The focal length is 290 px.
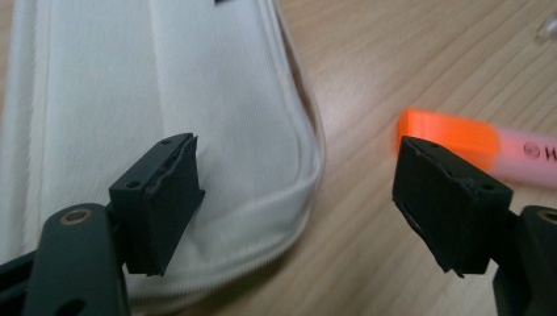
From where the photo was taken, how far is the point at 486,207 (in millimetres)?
67

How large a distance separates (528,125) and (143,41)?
0.683ft

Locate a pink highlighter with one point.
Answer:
(473, 141)

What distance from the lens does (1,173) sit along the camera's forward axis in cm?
11.9

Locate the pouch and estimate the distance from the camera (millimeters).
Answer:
(163, 99), 139 millimeters

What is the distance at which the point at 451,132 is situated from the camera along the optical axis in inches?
5.00

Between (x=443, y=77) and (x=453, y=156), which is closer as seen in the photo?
(x=453, y=156)

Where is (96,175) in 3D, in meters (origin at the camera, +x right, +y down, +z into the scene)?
(-0.077, 0.007, 0.121)

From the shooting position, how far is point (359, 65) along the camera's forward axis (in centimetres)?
15.6

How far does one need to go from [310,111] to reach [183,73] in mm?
67

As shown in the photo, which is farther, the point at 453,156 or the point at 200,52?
the point at 200,52

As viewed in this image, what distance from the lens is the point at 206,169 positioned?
0.372 feet

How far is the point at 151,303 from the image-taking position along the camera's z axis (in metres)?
0.09

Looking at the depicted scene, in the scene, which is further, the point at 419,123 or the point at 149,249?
the point at 419,123

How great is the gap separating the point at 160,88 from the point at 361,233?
116mm

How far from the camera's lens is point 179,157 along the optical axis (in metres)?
0.09

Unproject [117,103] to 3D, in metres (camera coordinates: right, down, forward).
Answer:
(-0.077, -0.026, 0.135)

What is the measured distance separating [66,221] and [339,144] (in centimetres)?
10.8

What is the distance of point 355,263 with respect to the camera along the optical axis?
116 millimetres
